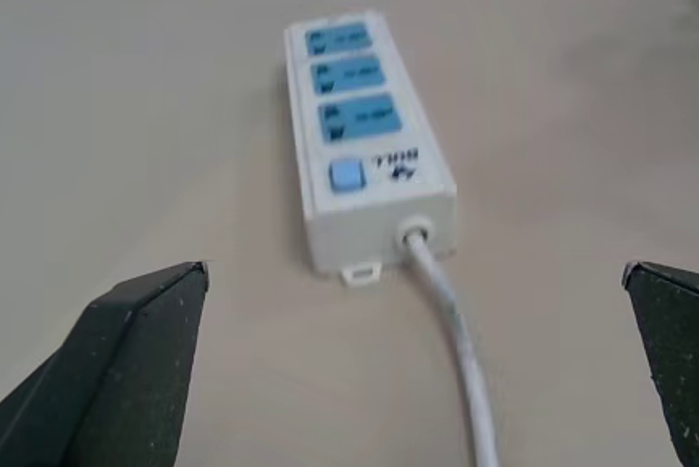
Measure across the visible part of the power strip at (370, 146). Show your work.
Physical size ≈ 5.4 cm
Opposite edges: (298, 158), (433, 137)
Apparent size = √((433 - 298)² + (158 - 137)²) = 137 px
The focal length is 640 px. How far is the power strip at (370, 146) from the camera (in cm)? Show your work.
Distance = focal length × physical size / apparent size = 640 × 5.4 / 137 = 25.2 cm
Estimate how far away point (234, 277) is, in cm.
25.6
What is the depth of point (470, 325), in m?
0.225
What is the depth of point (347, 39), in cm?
31.8
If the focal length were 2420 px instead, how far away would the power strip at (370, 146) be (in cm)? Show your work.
Distance = focal length × physical size / apparent size = 2420 × 5.4 / 137 = 95.4 cm
